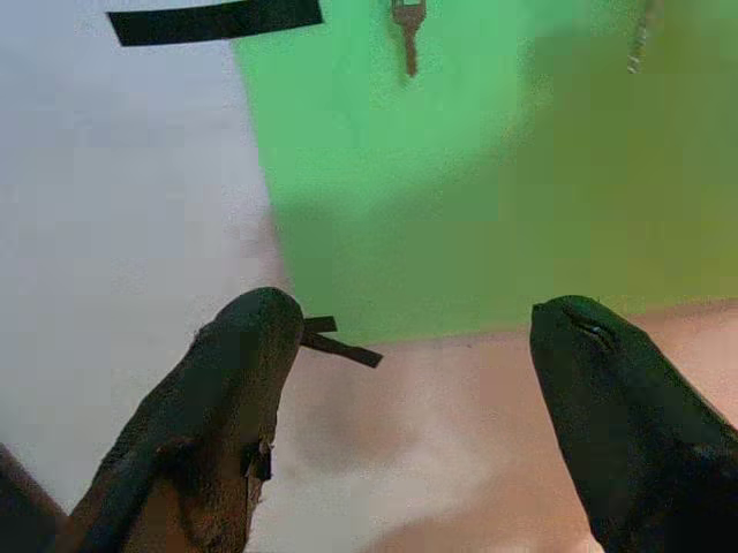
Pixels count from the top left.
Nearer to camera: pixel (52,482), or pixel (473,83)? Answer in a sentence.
Pixel (52,482) and pixel (473,83) differ in depth, and the closer of them is pixel (473,83).
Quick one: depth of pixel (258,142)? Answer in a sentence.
The range from the camera to pixel (258,142) is 0.300 meters.
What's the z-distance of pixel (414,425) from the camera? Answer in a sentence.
Seen from the camera, pixel (414,425) lies at a depth of 0.483 meters.
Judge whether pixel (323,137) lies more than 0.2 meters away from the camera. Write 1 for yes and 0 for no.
1
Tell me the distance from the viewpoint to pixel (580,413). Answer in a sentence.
The distance from the camera to pixel (580,413) is 0.078 meters.
